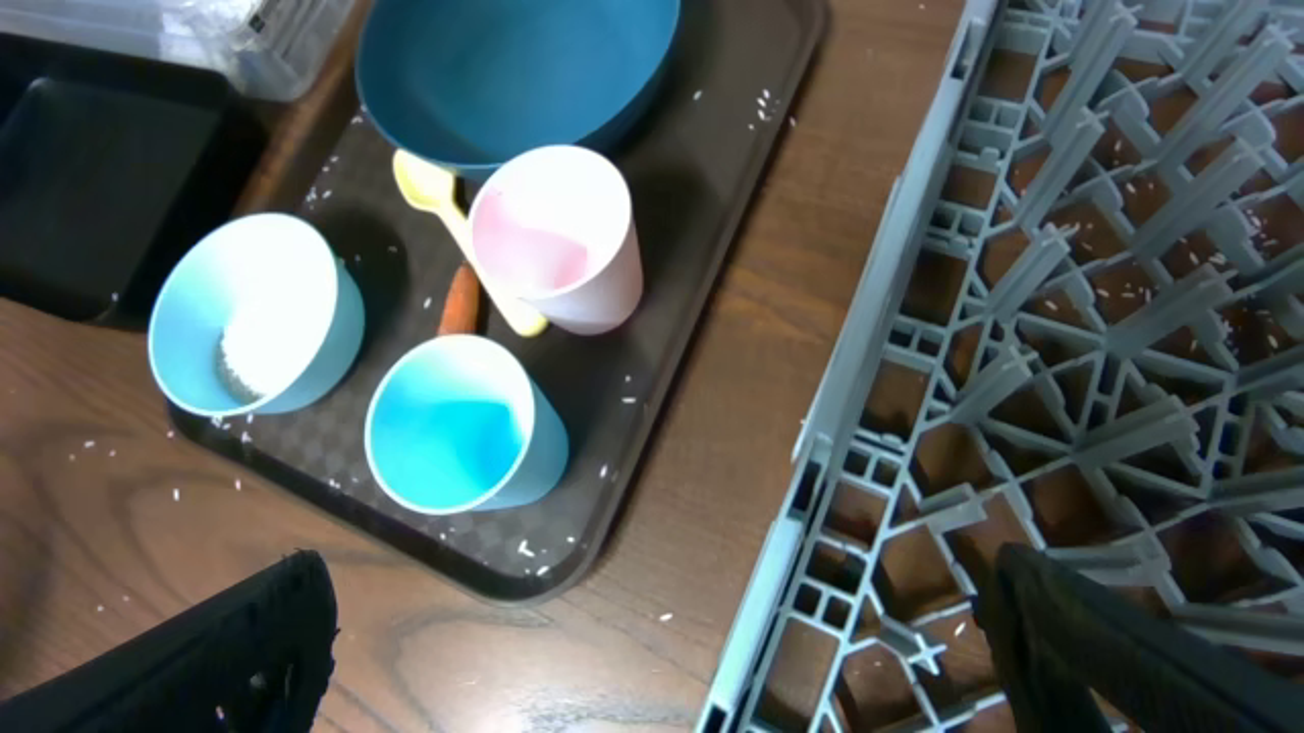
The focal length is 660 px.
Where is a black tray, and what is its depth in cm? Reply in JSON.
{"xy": [133, 139], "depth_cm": 48.8}
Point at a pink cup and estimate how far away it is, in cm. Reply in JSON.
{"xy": [555, 237], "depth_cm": 34.6}
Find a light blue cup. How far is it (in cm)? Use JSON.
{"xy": [469, 446], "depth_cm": 34.1}
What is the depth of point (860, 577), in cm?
29.7
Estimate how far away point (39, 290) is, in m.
0.461
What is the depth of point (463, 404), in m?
0.329
